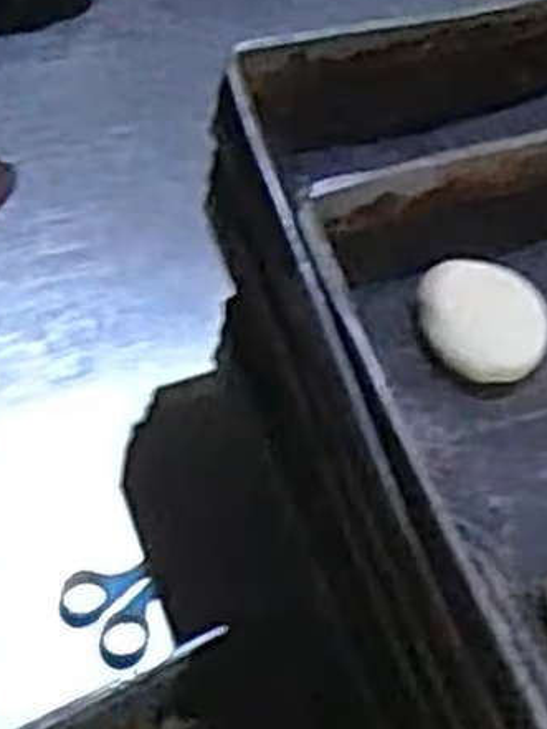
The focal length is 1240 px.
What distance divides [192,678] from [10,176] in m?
0.398

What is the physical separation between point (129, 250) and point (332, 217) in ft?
0.979

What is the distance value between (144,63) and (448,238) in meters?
0.421

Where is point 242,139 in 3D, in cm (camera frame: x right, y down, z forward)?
(-1.6, -11.5, 62.6)

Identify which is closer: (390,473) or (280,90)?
(390,473)

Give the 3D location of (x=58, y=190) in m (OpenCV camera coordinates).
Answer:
(-0.161, -0.130, 0.914)

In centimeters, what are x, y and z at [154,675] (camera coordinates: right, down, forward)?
(-6.7, 17.2, 69.8)

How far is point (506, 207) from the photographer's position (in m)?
0.682

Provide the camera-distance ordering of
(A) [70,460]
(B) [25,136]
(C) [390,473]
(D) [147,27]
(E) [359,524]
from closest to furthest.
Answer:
(C) [390,473] → (E) [359,524] → (A) [70,460] → (B) [25,136] → (D) [147,27]

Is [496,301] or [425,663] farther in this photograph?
[496,301]

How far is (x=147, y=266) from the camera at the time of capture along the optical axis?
0.893m

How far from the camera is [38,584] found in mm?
764

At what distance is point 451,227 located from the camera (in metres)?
0.687

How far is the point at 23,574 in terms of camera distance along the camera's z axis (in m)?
0.768

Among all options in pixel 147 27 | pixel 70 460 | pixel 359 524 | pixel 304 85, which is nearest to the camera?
pixel 359 524

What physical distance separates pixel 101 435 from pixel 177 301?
115 millimetres

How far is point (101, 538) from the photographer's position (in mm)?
794

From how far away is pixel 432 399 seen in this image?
2.113 ft

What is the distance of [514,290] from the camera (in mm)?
664

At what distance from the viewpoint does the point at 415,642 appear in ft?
1.944

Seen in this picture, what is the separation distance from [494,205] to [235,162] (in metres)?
0.145

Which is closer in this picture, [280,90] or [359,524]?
[359,524]

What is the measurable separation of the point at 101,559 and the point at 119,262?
0.741 ft
